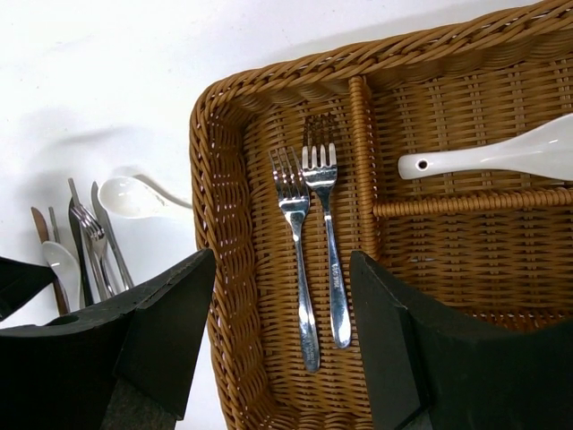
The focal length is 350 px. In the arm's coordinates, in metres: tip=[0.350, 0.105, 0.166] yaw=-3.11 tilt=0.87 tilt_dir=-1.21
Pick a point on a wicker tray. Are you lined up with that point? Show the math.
Wicker tray: pixel (482, 239)
Going straight down, the gripper lands at: (351, 226)
Offset right in the image ≈ 0.095 m
Offset up in the image ≈ -0.006 m
Image right, in the arm's axes = (cos(yaw), sin(yaw)) = (cos(-3.11), sin(-3.11)) = (-1.000, -0.032)
Image up, in the arm's axes = (-sin(yaw), cos(yaw)) = (0.032, -1.000)
Move = offset right × image right + offset up × image up = 0.095 × (-1.000, -0.032) + (-0.006) × (0.032, -1.000) = (-0.095, 0.003) m
Goal = tip + move = (0.350, 0.105) + (-0.095, 0.003) = (0.255, 0.108) m
Length of the move = √((-0.095)² + 0.003²) = 0.095 m
Lined up (within 0.02 m)? 0.095 ≥ 0.02, so no
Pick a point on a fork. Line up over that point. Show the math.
Fork: pixel (289, 183)
Going straight down, the gripper lands at: (351, 226)
Offset right in the image ≈ -0.050 m
Offset up in the image ≈ 0.035 m
Image right, in the arm's axes = (cos(yaw), sin(yaw)) = (cos(-3.11), sin(-3.11)) = (-1.000, -0.032)
Image up, in the arm's axes = (-sin(yaw), cos(yaw)) = (0.032, -1.000)
Move = offset right × image right + offset up × image up = -0.050 × (-1.000, -0.032) + 0.035 × (0.032, -1.000) = (0.051, -0.033) m
Goal = tip + move = (0.350, 0.105) + (0.051, -0.033) = (0.401, 0.072) m
Length of the move = √(0.051² + (-0.033)²) = 0.061 m
Lined up already (within 0.02 m)? 0.061 ≥ 0.02, so no
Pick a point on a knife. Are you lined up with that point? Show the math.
Knife: pixel (38, 219)
Going straight down, the gripper lands at: (351, 226)
Offset right in the image ≈ -0.371 m
Offset up in the image ≈ -0.007 m
Image right, in the arm's axes = (cos(yaw), sin(yaw)) = (cos(-3.11), sin(-3.11)) = (-1.000, -0.032)
Image up, in the arm's axes = (-sin(yaw), cos(yaw)) = (0.032, -1.000)
Move = offset right × image right + offset up × image up = -0.371 × (-1.000, -0.032) + (-0.007) × (0.032, -1.000) = (0.371, 0.019) m
Goal = tip + move = (0.350, 0.105) + (0.371, 0.019) = (0.721, 0.124) m
Length of the move = √(0.371² + 0.019²) = 0.371 m
Lined up (within 0.02 m)? 0.371 ≥ 0.02, so no
